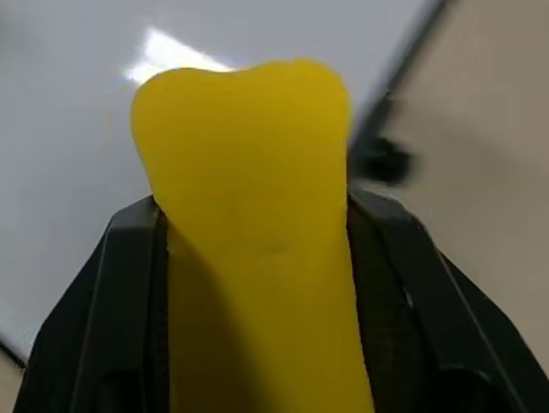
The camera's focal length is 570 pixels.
I'd like the distance from the camera to point [112, 380]. Measure in mm. A rough figure will do.
Answer: Approximately 61 millimetres.
How far is point [436, 357] from where the picture was taken in mm? A rough figure will do.
Answer: Approximately 67 millimetres.
Range to the eraser at [249, 233] in mm? A rough figure will do.
Answer: The depth is 88 millimetres.
